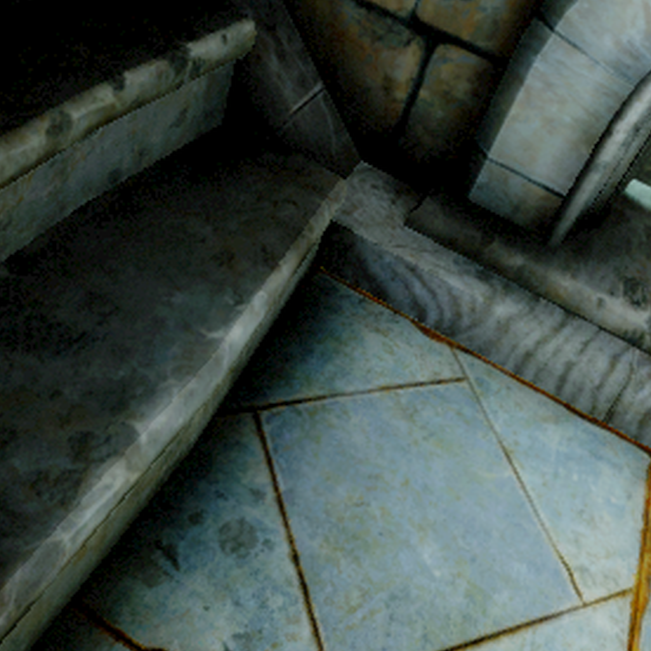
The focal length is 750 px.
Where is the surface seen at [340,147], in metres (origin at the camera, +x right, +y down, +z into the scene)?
(0.04, -0.46, 1.87)

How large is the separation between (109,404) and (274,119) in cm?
79

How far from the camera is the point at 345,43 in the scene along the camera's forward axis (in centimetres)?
181

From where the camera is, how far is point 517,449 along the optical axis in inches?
65.2

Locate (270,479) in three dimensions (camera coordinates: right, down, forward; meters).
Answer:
(-0.10, 0.27, 1.47)

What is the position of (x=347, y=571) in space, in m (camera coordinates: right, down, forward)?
(0.04, 0.40, 1.40)

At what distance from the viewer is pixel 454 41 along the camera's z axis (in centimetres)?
168

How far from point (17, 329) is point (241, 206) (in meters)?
0.51

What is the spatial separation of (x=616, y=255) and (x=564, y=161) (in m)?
0.33

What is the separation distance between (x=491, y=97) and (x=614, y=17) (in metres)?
0.36

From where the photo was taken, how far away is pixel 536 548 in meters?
1.52

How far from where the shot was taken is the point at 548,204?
1.79 m

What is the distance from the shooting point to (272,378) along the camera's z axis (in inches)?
63.5

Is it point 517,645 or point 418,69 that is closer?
point 517,645

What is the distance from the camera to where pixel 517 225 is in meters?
1.86

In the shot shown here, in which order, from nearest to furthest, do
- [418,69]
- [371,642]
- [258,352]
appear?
[371,642] → [258,352] → [418,69]

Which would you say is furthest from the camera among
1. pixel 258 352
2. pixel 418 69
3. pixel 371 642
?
pixel 418 69

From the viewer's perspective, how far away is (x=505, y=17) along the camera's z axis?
1.59 metres

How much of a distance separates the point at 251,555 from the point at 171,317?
0.42 m

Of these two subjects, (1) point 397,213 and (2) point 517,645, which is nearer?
(2) point 517,645

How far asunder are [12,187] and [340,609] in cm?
86

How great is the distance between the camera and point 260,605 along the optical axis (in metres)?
1.33

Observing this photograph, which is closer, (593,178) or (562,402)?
(593,178)
